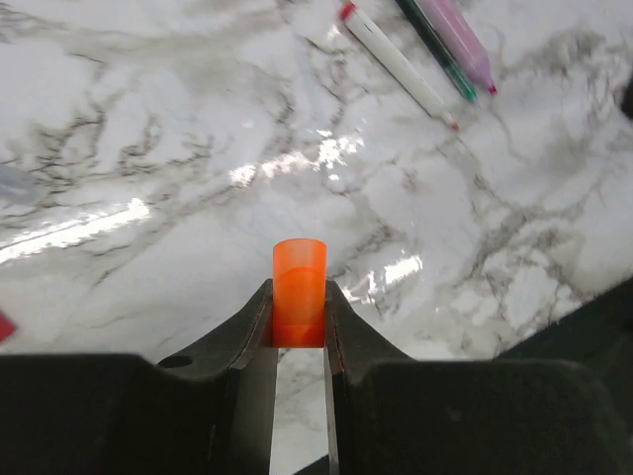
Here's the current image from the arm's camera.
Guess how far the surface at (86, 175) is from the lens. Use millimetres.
About 195 mm from the camera.
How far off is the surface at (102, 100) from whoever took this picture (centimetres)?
It's roughly 20.0 cm from the lens.
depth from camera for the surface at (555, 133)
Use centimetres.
31.5 cm or so.
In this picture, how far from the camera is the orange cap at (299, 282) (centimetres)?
Looks like 11.0 cm.
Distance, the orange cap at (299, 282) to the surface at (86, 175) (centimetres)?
I'd say 14.8 cm.
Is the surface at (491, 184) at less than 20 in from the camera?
yes
